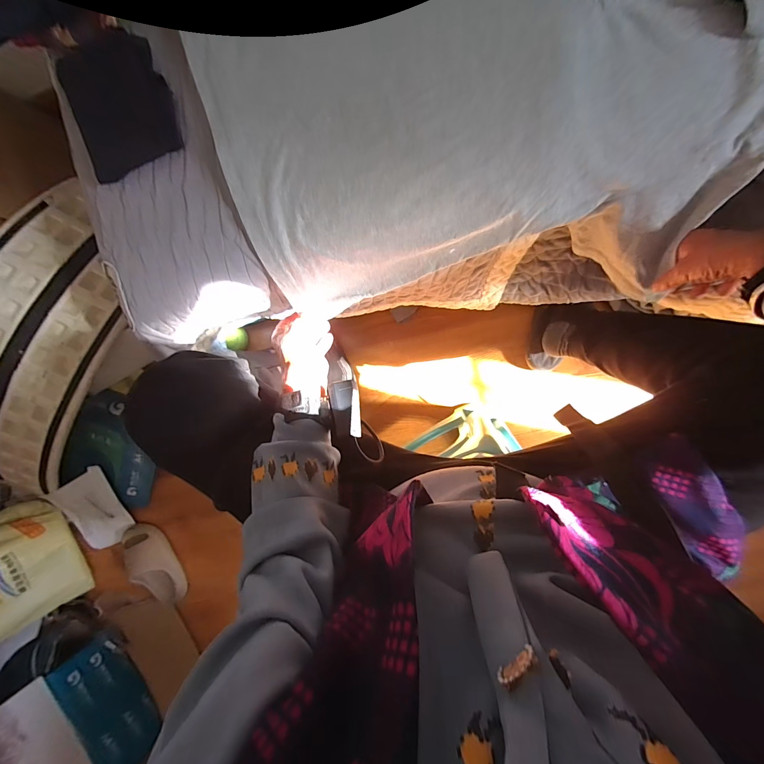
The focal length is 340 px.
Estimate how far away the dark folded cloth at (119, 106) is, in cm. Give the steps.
Edges: (95, 36), (145, 165)
Real span parallel to the image plane ≈ 17.9 cm
Span in pixels = √((145 − 95)² + (165 − 36)²) = 138 px
Depth = focal length × real span ÷ span in pixels = 340 × 17.9 ÷ 138 = 44.1 cm
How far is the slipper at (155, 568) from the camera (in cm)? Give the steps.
Edges: (134, 525), (175, 604)
Real span parallel to the image plane ≈ 22.7 cm
Span in pixels = √((175 − 134)² + (604 − 525)²) = 89 px
Depth = focal length × real span ÷ span in pixels = 340 × 22.7 ÷ 89 = 86.7 cm
